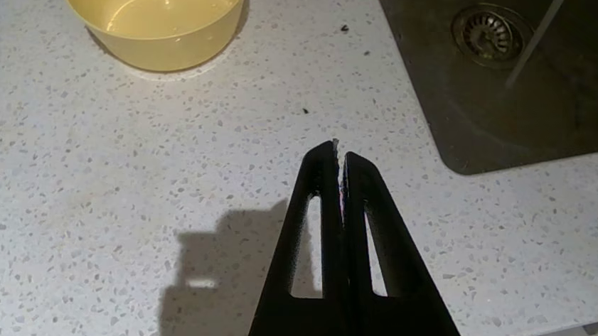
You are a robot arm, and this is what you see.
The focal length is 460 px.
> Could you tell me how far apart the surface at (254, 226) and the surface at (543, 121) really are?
~47.5 centimetres
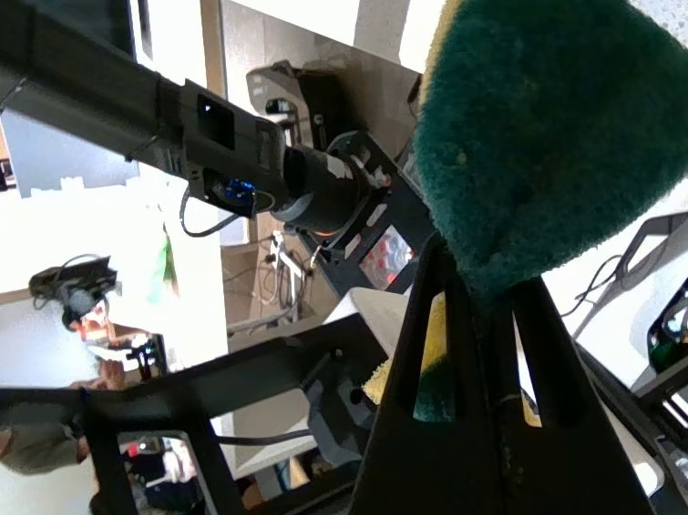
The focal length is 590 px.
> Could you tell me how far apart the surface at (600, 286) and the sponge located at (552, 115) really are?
~113.3 centimetres
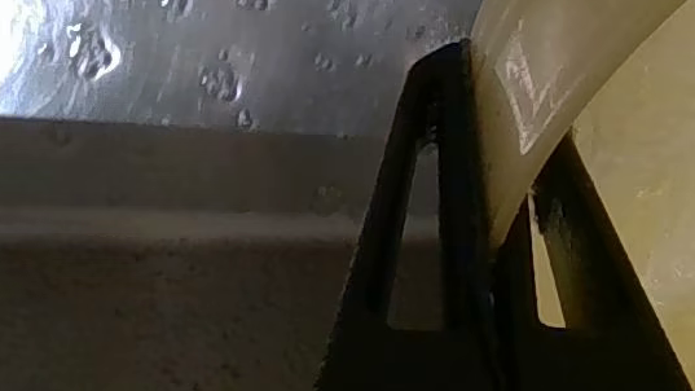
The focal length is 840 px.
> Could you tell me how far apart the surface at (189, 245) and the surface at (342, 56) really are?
~10.9 centimetres
